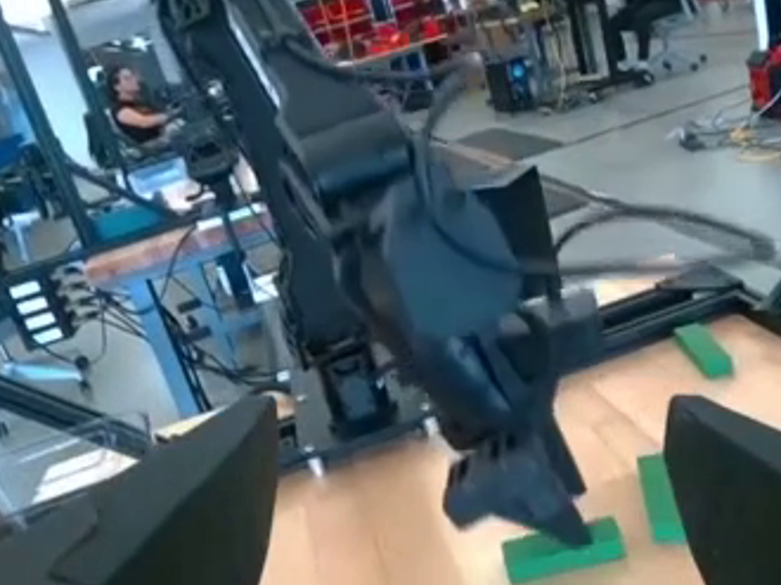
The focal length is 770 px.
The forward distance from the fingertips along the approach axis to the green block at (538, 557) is 0.294 metres.
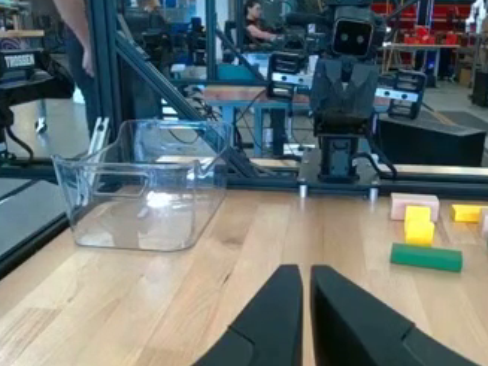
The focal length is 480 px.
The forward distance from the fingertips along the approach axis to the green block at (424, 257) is 0.370 metres.
